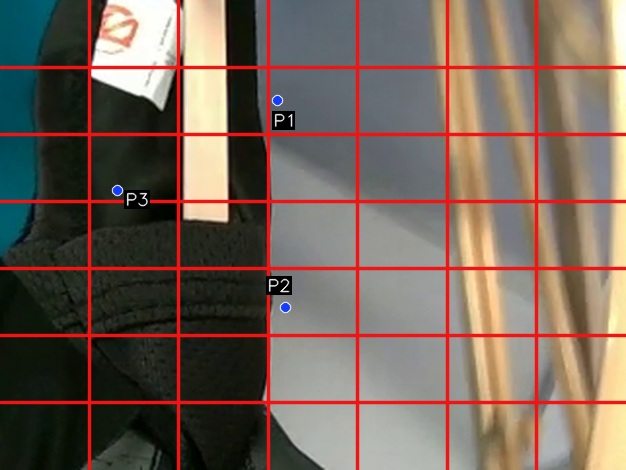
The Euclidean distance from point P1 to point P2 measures 0.17 metres.
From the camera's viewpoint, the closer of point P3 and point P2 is point P3.
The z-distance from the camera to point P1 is 0.63 metres.
